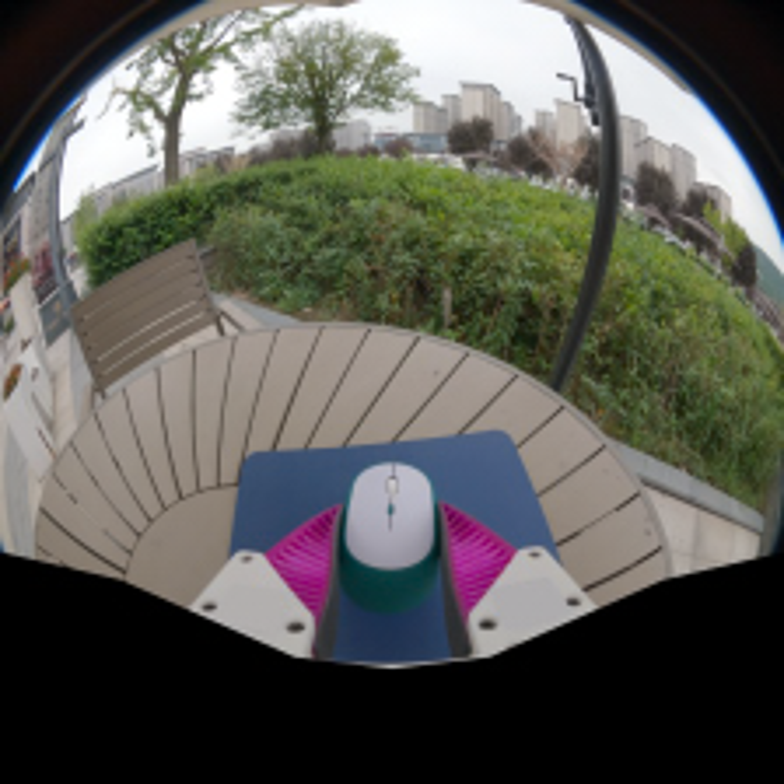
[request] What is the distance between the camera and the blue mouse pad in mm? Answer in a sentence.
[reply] From the viewpoint of this photo, the blue mouse pad is 253 mm away.
